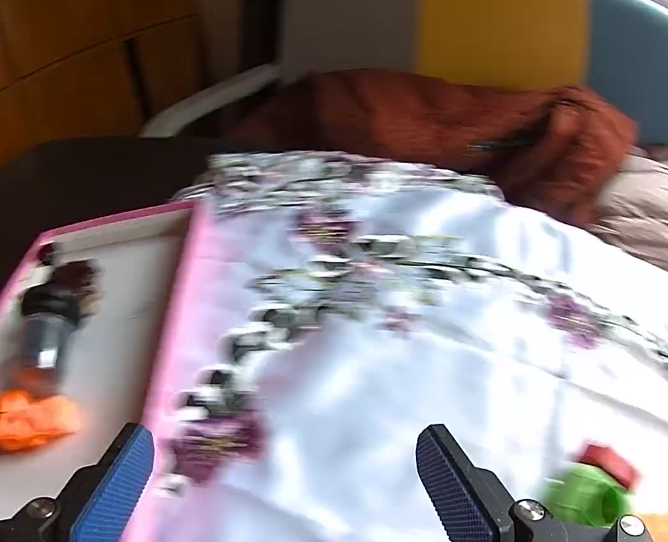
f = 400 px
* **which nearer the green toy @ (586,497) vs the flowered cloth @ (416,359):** the green toy
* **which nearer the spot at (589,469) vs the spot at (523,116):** the spot at (589,469)
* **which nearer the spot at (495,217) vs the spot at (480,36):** the spot at (495,217)
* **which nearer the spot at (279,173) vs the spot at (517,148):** the spot at (279,173)
